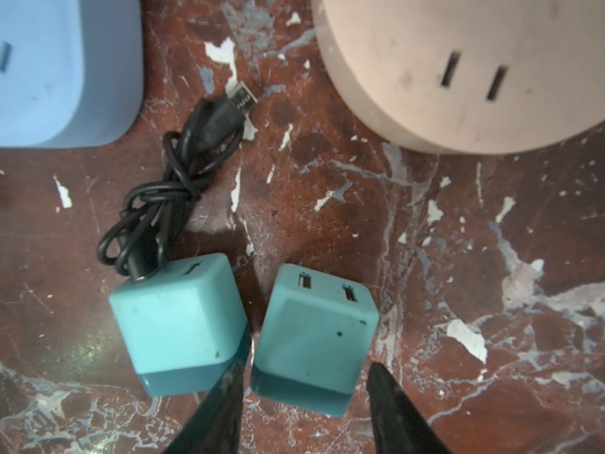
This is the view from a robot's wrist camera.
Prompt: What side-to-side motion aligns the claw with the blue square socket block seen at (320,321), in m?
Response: Right: 0.008 meters

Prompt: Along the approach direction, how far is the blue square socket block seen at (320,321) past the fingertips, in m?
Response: 0.005 meters

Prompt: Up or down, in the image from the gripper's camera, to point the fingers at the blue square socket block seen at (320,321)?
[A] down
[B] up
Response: [B]

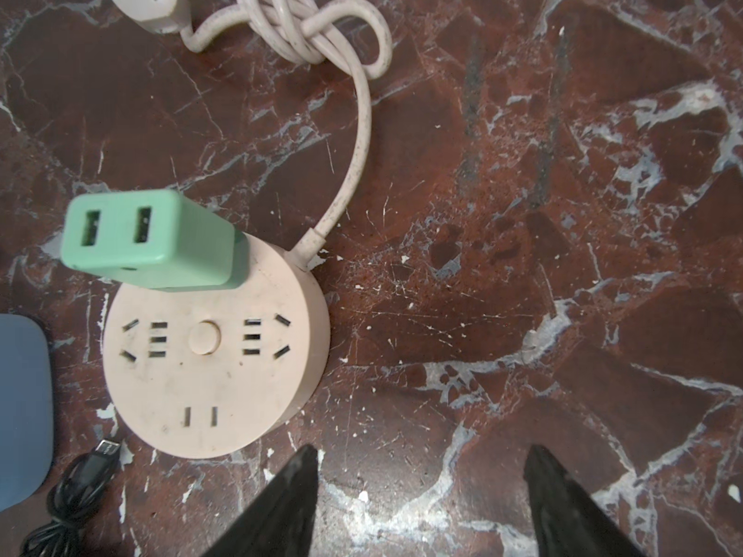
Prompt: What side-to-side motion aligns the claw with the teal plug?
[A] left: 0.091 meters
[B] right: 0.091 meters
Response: [A]

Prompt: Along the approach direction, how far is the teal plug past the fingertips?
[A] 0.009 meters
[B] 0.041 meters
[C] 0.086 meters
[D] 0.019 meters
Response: [B]

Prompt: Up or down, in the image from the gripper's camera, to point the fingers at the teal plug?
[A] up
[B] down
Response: [A]

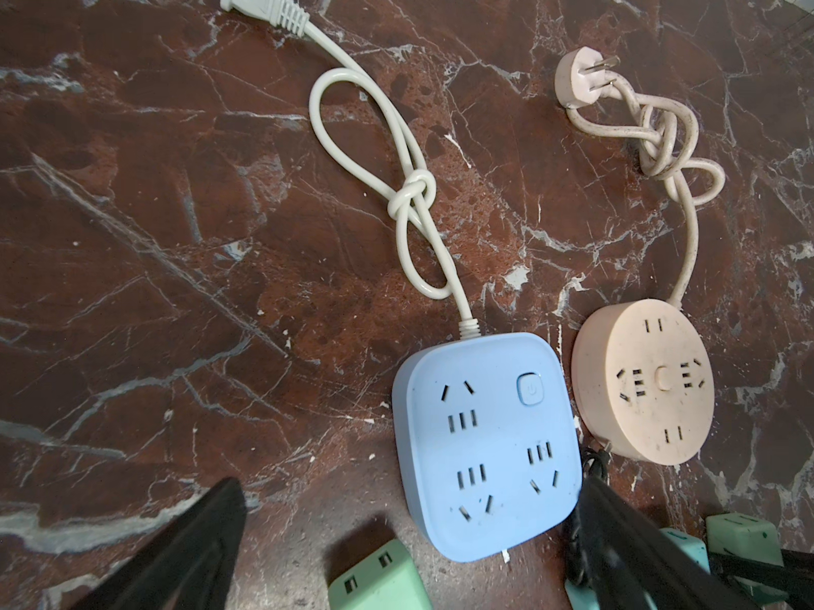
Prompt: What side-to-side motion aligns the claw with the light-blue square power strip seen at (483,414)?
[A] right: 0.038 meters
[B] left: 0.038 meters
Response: [A]

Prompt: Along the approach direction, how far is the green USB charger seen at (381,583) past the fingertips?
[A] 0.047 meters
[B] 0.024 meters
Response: [B]

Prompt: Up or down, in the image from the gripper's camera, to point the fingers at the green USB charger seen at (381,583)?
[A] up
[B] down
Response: [B]

